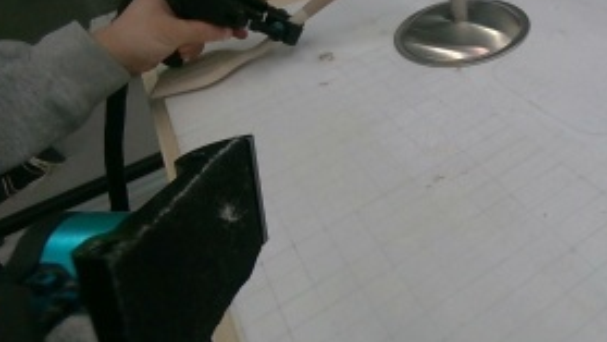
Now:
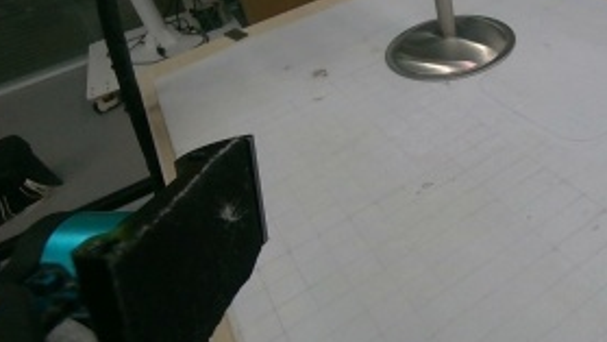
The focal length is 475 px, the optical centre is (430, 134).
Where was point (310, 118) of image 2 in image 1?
[315, 104]
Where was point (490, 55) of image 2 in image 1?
[503, 41]
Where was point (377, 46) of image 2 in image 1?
[385, 29]
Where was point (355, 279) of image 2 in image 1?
[363, 277]
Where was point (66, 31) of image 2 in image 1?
[67, 5]
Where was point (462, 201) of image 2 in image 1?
[475, 196]
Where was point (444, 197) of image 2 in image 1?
[456, 191]
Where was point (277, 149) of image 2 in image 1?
[281, 135]
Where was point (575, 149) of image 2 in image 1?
[593, 143]
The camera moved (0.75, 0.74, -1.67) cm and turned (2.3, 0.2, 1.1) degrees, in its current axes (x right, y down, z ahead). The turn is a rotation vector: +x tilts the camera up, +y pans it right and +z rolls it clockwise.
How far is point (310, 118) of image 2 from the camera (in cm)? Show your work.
In image 1: (315, 104)
Lens distortion: small
With the camera's turn undone = (315, 104) rotated by (-2.3, -0.2, -1.1) degrees = (313, 125)
Disparity in y = 125 - 118 = 7 px, too small to triangulate
Estimated depth ≈ 47.2 cm
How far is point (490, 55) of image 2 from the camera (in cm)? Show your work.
In image 1: (503, 41)
Lens distortion: small
With the camera's turn undone = (503, 41) rotated by (-2.3, -0.2, -1.1) degrees = (499, 59)
Disparity in x = 499 - 490 = 9 px, too small to triangulate
Estimated depth ≈ 50.3 cm
